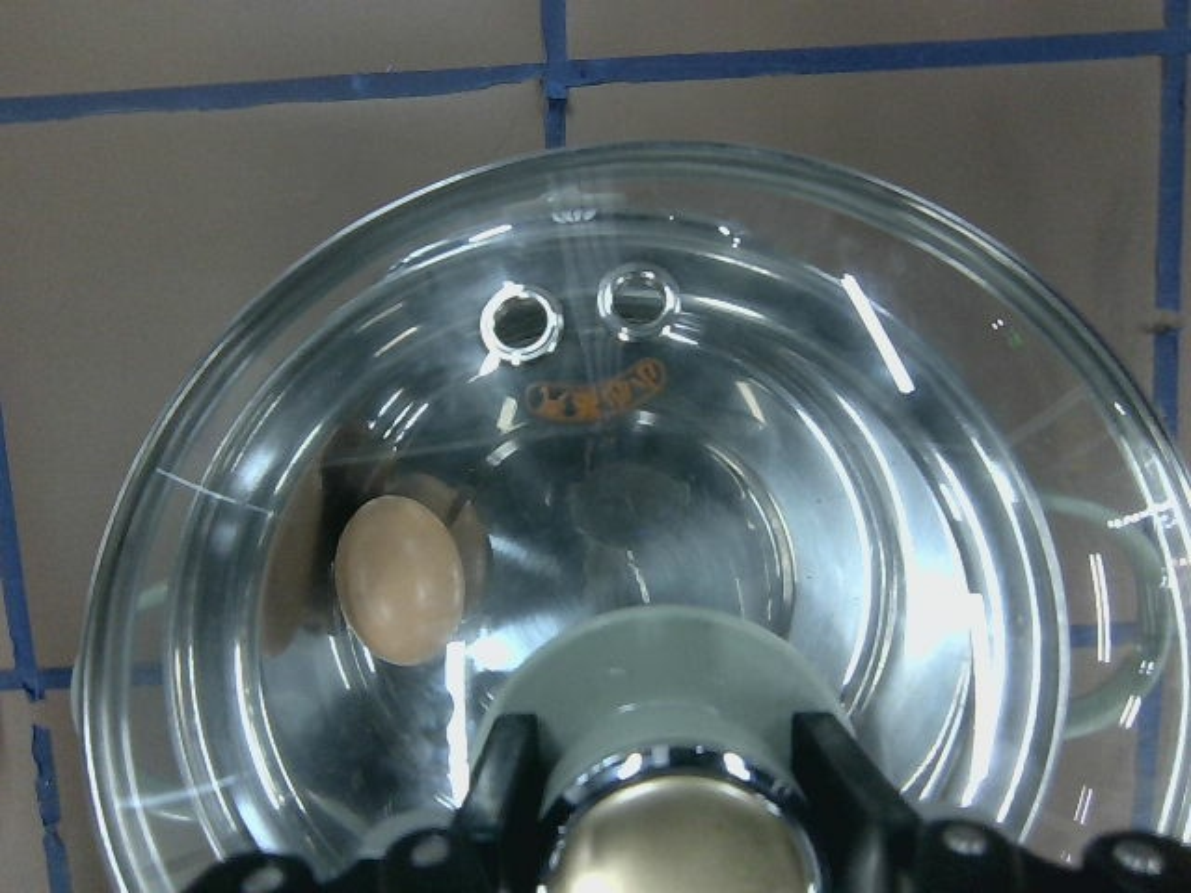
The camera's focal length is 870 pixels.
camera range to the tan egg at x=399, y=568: 10.3 inches
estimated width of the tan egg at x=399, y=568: 1.5 inches
